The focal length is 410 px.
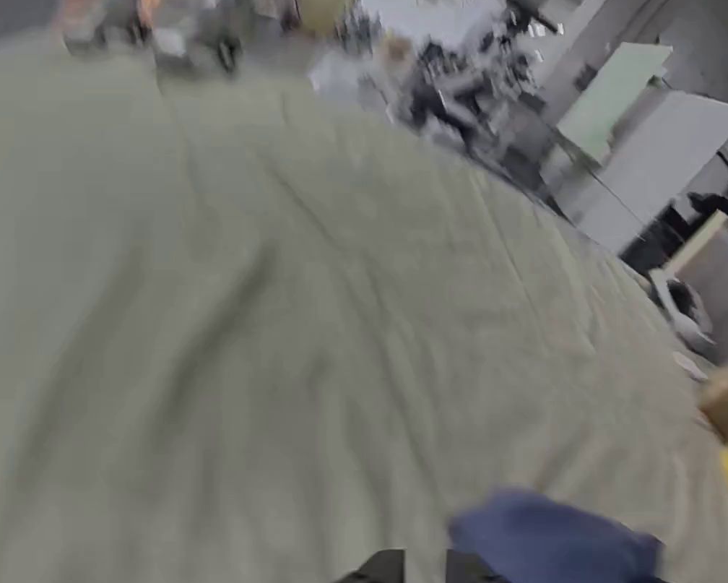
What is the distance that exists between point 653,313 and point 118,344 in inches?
42.39

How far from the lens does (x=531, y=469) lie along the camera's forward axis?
253 mm

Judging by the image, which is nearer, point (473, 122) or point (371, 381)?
point (371, 381)

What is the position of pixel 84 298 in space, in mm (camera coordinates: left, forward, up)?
(157, 201, 5)

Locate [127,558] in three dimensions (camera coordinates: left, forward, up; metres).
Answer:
(0.096, 0.119, -0.094)

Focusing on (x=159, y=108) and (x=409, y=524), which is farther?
(x=159, y=108)

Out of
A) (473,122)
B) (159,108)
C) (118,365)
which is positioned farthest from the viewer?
(473,122)

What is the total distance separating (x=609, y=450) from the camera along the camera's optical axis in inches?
12.58

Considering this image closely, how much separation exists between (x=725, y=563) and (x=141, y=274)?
2.130ft

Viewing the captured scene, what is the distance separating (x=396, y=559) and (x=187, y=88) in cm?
65.1

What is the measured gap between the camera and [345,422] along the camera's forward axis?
21.7cm

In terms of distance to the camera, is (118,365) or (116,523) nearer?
(116,523)

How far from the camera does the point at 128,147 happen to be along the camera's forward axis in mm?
343

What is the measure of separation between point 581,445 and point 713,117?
10.833 ft

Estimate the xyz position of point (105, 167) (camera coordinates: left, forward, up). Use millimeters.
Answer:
(218, 302, 113)

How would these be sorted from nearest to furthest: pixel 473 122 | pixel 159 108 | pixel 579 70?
pixel 159 108 → pixel 473 122 → pixel 579 70

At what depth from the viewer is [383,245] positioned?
40.0 centimetres

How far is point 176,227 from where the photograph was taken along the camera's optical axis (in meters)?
0.28

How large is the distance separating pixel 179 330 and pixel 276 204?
0.18 meters

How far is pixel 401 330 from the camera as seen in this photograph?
0.30 m

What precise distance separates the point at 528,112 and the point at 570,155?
71.9 cm

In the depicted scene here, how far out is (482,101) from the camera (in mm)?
3933

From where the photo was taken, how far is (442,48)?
5735 mm
